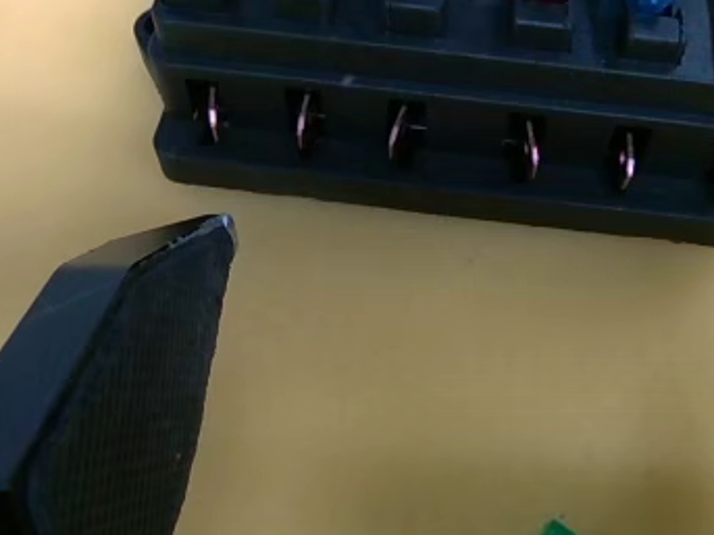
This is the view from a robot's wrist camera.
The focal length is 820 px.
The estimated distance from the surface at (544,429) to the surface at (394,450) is 2.1 centimeters.
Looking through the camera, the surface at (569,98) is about 11.6 centimeters away.
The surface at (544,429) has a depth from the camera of 11.6 centimeters.
